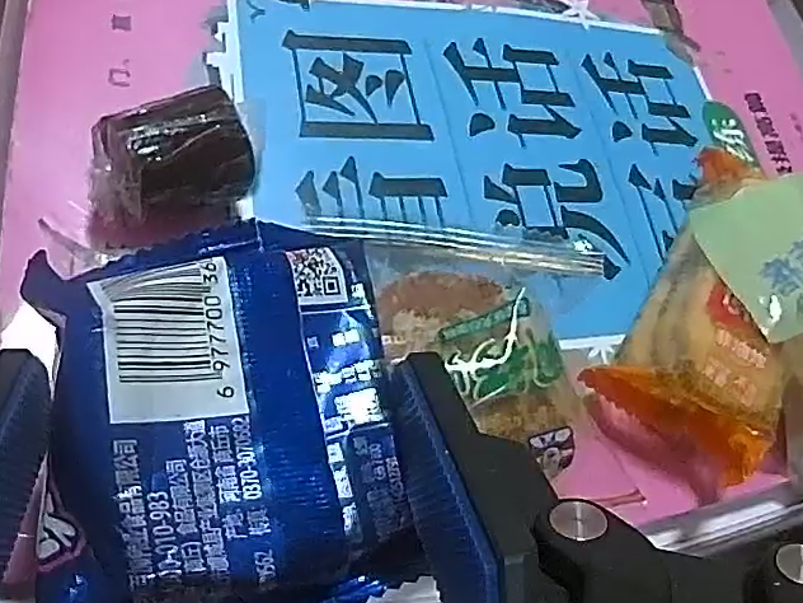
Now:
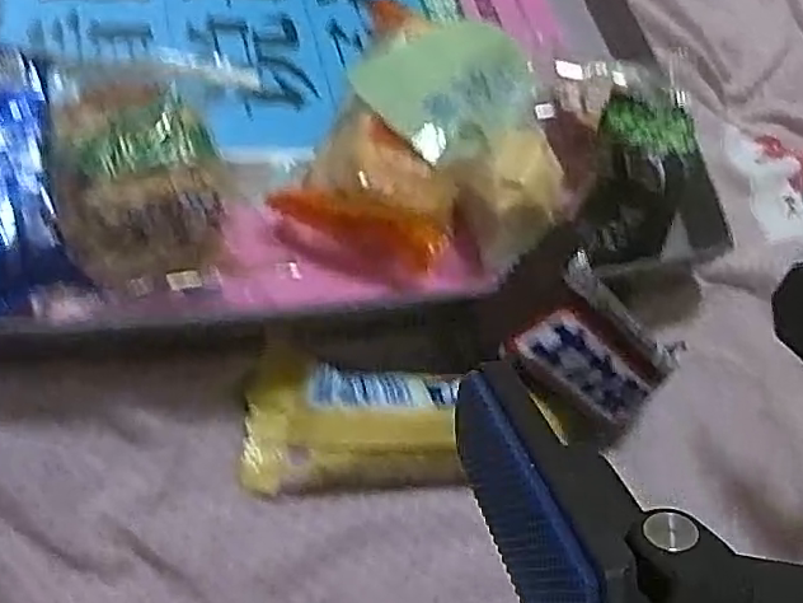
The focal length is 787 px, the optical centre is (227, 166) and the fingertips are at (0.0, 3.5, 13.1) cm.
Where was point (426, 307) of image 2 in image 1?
[775, 531]
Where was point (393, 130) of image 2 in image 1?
[737, 310]
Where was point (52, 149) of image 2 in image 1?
[388, 389]
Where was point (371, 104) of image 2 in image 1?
[715, 278]
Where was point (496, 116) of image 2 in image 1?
out of view
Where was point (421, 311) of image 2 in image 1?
[757, 533]
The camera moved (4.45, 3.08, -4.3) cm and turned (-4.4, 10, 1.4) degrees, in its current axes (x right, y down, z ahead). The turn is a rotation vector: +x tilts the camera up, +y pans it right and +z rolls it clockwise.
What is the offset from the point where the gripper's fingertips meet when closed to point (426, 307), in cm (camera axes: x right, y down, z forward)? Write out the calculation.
Match in image 1: (775, 531)
Lens distortion: too large to triangulate
Depth ~ 19.6 cm
Right of the camera ~ 5.1 cm
Down from the camera ~ 3.6 cm
Offset = (right, down, depth) - fingertips = (5.1, 3.6, 19.6) - (0.0, 3.5, 13.1) = (5.1, 0.1, 6.5) cm
Is that point where the fingertips would close? no
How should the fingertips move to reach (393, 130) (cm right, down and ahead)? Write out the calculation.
Match in image 1: (737, 310)
Lens distortion: too large to triangulate
Depth ~ 21.9 cm
Right of the camera = (x - centre x) * depth / focal length = (393 - 227) * 21.9 / 787 = 4.6 cm
Down from the camera = (y - centre y) * depth / focal length = (130 - 166) * 21.9 / 787 = -1.0 cm
Offset = (right, down, depth) - fingertips = (4.6, -1.0, 21.9) - (0.0, 3.5, 13.1) = (4.6, -4.5, 8.8) cm
Is that point where the fingertips would close? no
